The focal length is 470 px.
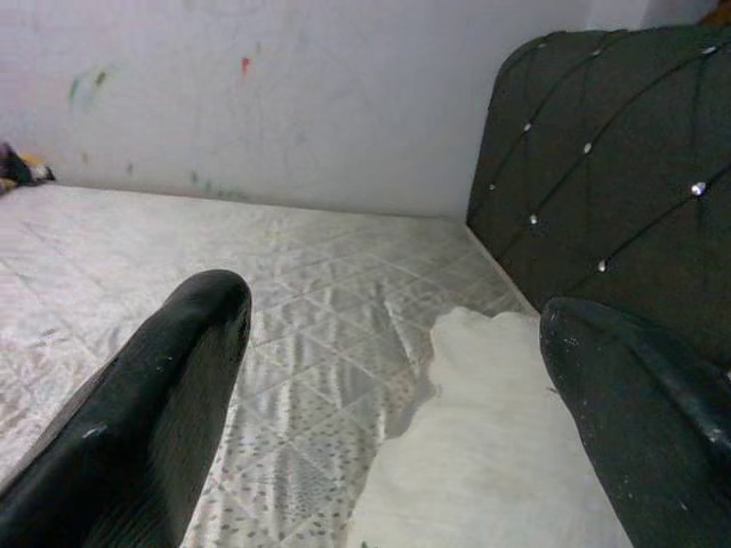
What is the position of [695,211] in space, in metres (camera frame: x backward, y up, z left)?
(-0.627, 0.082, -0.441)

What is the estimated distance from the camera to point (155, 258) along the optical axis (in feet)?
3.305

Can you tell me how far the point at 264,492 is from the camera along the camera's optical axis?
1.744ft

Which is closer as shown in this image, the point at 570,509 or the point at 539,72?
the point at 570,509

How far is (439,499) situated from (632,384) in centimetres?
36.3

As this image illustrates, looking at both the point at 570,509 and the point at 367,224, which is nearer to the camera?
the point at 570,509

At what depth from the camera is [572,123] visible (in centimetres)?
91.3

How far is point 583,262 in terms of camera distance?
33.74 inches

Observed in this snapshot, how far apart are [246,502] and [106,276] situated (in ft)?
1.979

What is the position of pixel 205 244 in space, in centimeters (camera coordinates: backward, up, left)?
(-109.9, 6.5, 38.8)

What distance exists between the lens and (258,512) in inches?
20.04

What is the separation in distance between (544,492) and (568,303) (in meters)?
0.355

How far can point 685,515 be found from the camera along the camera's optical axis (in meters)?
0.063

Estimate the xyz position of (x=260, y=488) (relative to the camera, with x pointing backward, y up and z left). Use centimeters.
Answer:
(-53.6, -24.9, 12.5)

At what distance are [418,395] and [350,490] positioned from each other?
13.8 centimetres

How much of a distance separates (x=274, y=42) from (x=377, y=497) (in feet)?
3.922

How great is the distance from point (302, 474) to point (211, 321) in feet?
1.766

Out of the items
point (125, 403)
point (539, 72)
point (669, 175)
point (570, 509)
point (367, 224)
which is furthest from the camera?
point (367, 224)

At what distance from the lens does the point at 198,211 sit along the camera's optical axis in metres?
1.283

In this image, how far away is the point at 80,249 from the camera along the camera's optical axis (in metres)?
1.005

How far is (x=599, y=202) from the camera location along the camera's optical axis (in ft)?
2.702

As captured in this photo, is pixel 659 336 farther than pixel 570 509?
No

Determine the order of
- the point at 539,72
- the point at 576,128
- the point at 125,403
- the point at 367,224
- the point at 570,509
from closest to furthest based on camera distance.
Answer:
the point at 125,403, the point at 570,509, the point at 576,128, the point at 539,72, the point at 367,224
